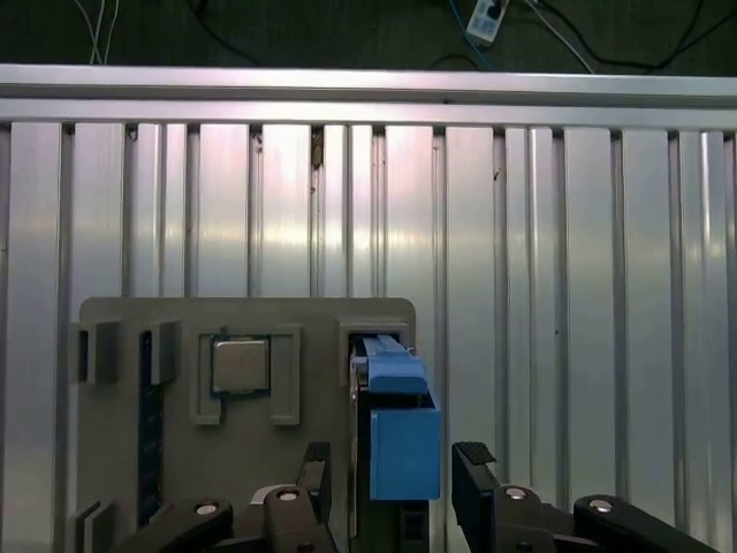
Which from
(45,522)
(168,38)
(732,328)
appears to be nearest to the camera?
(45,522)

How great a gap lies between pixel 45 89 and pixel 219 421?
240 millimetres

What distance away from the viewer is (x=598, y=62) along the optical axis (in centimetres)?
118.0

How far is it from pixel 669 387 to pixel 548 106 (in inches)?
8.00

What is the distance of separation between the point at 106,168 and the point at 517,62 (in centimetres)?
114.7

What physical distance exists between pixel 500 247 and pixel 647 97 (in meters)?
0.143

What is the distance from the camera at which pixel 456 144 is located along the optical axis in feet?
0.986

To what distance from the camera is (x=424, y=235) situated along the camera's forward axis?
0.975ft

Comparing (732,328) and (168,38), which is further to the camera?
(168,38)

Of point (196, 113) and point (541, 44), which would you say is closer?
point (196, 113)

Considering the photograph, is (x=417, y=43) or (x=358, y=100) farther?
(x=417, y=43)

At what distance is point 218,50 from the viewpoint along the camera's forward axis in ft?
3.725

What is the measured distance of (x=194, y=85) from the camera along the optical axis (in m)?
0.293

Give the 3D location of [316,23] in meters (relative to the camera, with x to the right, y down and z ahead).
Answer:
(-0.125, -0.650, 1.141)

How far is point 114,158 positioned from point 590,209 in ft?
1.025

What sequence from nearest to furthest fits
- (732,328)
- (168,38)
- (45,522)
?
(45,522)
(732,328)
(168,38)

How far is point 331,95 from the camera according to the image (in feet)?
0.984

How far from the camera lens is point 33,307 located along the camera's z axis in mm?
286

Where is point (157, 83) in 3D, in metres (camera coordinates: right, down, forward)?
(-0.135, -0.128, 0.293)

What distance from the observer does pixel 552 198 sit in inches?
11.89

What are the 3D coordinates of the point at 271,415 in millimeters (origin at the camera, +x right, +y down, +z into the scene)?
(-57, 80, 274)

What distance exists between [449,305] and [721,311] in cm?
18.4

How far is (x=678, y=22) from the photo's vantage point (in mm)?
1194
